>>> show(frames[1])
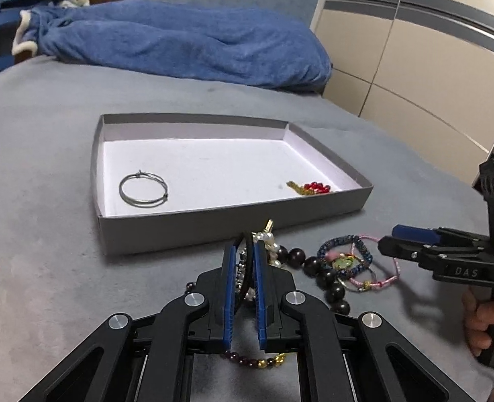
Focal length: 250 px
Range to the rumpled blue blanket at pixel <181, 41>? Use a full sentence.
Judging by eye, the rumpled blue blanket at pixel <181, 41> is 78.6 centimetres from the camera.
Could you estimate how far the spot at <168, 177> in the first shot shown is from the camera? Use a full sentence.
The depth of the spot at <168, 177> in the first shot shown is 24.3 centimetres.
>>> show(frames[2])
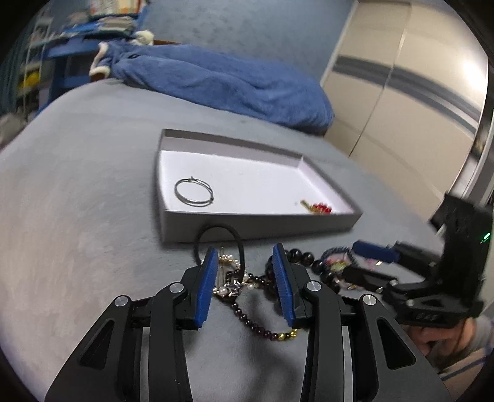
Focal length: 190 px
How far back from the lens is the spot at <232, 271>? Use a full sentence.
The photo places the spot at <232, 271> at a depth of 14.9 centimetres.
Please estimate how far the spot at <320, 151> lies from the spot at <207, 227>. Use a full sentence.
From the spot at <320, 151> to the spot at <207, 227> it is 71.2 centimetres.
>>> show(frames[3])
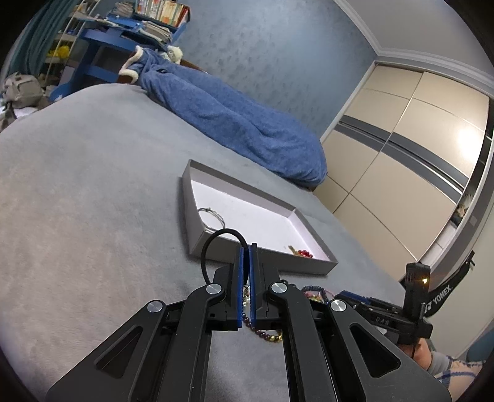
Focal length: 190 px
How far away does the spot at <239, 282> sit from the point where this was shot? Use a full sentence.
Along the camera's viewing axis, the spot at <239, 282> is 8.4 centimetres out.
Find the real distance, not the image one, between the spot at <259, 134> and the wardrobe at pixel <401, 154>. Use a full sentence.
The actual distance between the spot at <259, 134> and the wardrobe at pixel <401, 154> is close to 126.5 centimetres.
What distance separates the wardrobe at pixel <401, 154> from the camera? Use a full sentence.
The distance from the camera to the wardrobe at pixel <401, 154> is 119.8 centimetres.
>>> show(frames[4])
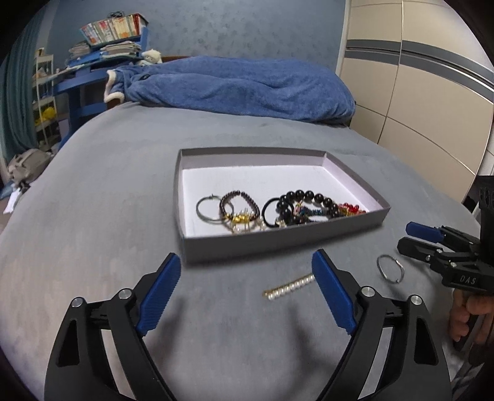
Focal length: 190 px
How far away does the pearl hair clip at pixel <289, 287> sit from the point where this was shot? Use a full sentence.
From the viewpoint of this photo, the pearl hair clip at pixel <289, 287> is 15.6 centimetres away.
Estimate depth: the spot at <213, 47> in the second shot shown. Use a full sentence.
The spot at <213, 47> in the second shot shown appears at a camera distance of 123.1 centimetres.
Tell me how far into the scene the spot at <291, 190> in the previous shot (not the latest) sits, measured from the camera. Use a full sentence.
The spot at <291, 190> in the previous shot (not the latest) sits 93.0 centimetres from the camera.
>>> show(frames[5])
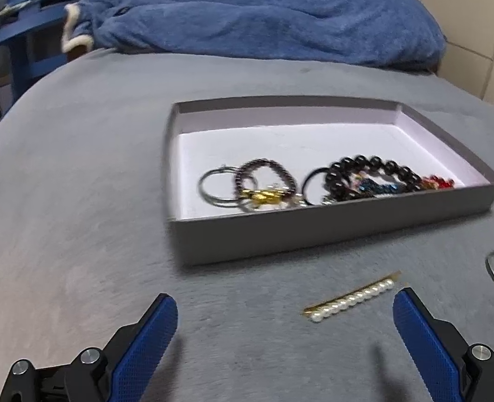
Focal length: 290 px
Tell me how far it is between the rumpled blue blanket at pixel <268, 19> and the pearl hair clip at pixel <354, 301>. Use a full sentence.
The distance from the rumpled blue blanket at pixel <268, 19> to the pearl hair clip at pixel <354, 301> is 94.4 centimetres.
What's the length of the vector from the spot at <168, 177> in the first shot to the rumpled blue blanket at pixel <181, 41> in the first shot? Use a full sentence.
A straight line from the spot at <168, 177> in the first shot to the rumpled blue blanket at pixel <181, 41> in the first shot would be 82.0 centimetres long.
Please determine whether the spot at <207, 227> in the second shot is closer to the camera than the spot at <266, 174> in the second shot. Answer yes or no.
Yes
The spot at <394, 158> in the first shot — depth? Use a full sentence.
The photo places the spot at <394, 158> in the first shot at a depth of 58.0 centimetres.
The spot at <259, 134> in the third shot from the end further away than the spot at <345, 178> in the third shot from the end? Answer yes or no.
No
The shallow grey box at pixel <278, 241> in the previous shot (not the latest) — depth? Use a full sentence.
From where the picture was taken, the shallow grey box at pixel <278, 241> in the previous shot (not the latest) is about 17.6 centimetres away.
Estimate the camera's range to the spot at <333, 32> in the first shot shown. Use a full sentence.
Measured from the camera, the spot at <333, 32> in the first shot shown is 156.6 centimetres away.
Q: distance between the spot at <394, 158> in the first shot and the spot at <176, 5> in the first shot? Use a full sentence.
A straight line from the spot at <394, 158> in the first shot to the spot at <176, 5> in the first shot would be 114.7 centimetres long.
